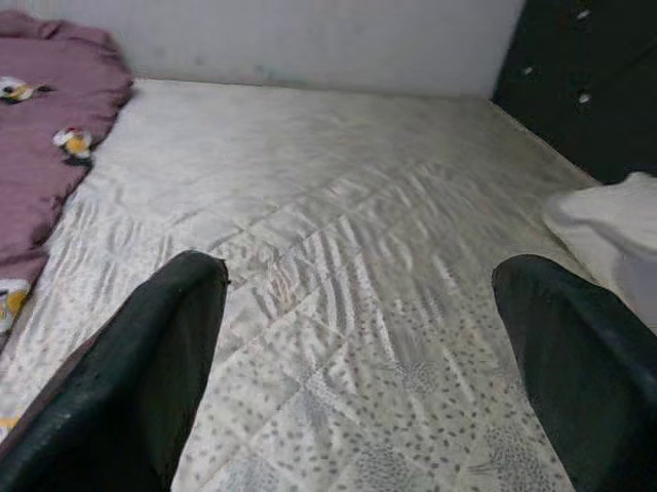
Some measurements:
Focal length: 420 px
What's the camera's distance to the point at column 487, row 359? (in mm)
574 mm
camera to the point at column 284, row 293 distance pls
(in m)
0.624 m
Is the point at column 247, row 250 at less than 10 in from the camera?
no
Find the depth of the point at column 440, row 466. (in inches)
17.7 in
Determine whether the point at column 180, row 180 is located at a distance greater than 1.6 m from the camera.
no
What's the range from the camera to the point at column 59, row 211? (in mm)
701 mm
